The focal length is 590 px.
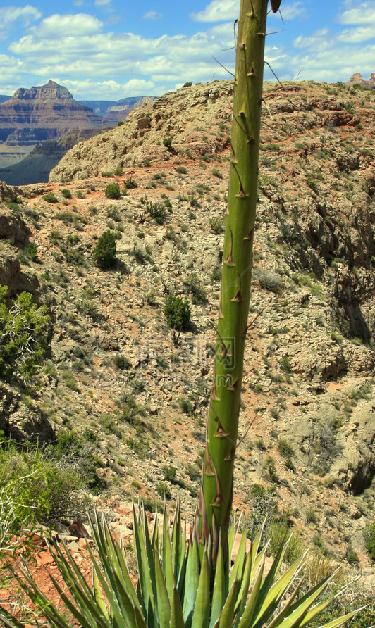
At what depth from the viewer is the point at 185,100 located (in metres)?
31.1

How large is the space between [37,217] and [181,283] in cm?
541

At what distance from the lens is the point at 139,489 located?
40.5 feet

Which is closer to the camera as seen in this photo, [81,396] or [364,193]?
[81,396]

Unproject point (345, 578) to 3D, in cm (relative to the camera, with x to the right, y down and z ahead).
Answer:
(169, 282, 619)

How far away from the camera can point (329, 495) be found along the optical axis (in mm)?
16464

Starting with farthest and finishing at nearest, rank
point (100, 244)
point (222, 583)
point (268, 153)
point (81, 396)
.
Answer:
point (268, 153) → point (100, 244) → point (81, 396) → point (222, 583)

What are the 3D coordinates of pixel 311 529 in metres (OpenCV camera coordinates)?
(3.14, 5.50, 14.80)

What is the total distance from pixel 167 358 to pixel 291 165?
13.6 meters

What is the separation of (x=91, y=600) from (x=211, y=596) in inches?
28.1

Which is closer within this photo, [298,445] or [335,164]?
[298,445]

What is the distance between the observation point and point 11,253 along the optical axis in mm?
16271

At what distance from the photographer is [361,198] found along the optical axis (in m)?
29.5

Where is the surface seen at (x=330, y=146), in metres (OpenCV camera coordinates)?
(6.97, -8.12, 30.16)

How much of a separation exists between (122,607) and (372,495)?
50.2 ft

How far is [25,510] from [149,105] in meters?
31.7

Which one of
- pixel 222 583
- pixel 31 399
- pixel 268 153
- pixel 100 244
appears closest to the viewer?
pixel 222 583

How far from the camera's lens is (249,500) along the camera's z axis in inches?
577

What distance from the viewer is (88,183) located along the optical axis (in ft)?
83.3

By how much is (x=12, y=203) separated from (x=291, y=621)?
1878cm

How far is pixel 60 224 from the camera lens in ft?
67.2

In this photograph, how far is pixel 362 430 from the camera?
17.9 meters
